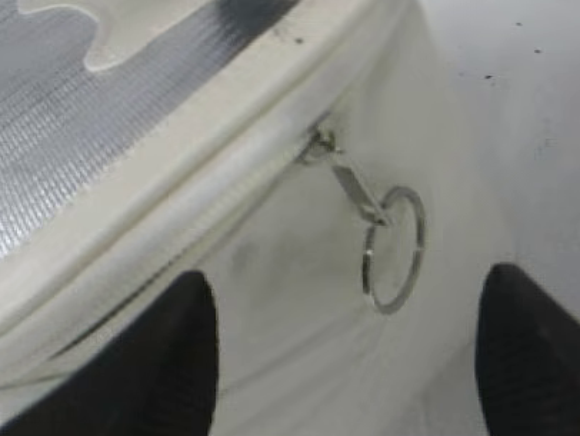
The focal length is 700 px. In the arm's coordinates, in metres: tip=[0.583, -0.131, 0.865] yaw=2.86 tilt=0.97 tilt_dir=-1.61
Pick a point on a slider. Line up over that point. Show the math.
Slider: at (317, 143)
Where the gripper would land: (471, 430)
Error right in the image ≈ -0.009 m
Error up in the image ≈ 0.044 m
Image right, in the arm's axes = (cos(yaw), sin(yaw)) = (cos(2.86), sin(2.86)) = (-0.961, 0.278)
Image up, in the arm's axes = (-sin(yaw), cos(yaw)) = (-0.278, -0.961)
Move = error right * image right + error up * image up = -0.009 * (-0.961, 0.278) + 0.044 * (-0.278, -0.961) = (-0.004, -0.045) m
Target = tip + move = (0.583, -0.131) + (-0.004, -0.045) = (0.579, -0.176) m
Length of the move = sqrt((-0.004)^2 + (-0.045)^2) = 0.045 m
Lined up already (within 0.02 m)? 0.045 >= 0.02, so no
